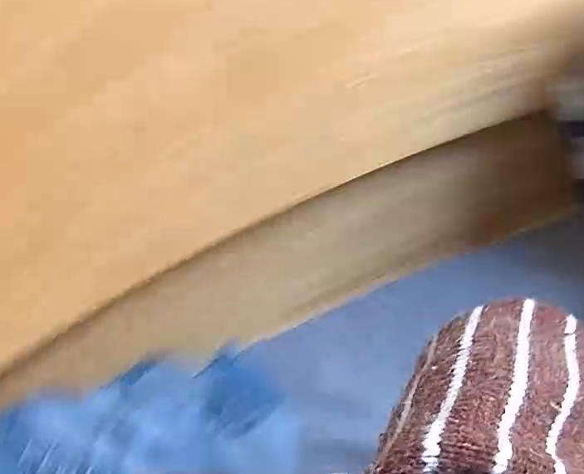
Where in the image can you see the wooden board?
(110, 108)

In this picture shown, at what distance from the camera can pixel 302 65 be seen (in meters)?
0.44

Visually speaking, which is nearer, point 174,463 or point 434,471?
point 434,471

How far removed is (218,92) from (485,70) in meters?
0.24

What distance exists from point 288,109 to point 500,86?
200mm

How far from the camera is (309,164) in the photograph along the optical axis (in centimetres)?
47.7

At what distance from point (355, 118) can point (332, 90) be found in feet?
0.11

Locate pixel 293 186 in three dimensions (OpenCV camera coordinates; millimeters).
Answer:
(1, -48, 484)

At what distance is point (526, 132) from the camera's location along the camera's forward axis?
0.47 metres

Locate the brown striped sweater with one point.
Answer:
(526, 432)

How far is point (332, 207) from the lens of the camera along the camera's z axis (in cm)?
49.8

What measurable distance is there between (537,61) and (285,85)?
0.790 feet

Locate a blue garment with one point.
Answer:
(69,440)

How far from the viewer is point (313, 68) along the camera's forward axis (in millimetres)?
439

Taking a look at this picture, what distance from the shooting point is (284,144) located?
46.8cm

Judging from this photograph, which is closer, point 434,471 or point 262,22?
point 434,471

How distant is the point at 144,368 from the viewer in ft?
1.62

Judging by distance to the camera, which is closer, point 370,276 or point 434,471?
point 434,471

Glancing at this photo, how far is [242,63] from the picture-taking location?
0.43 meters

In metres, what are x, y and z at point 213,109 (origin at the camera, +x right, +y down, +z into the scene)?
(-0.071, -0.115, 0.449)
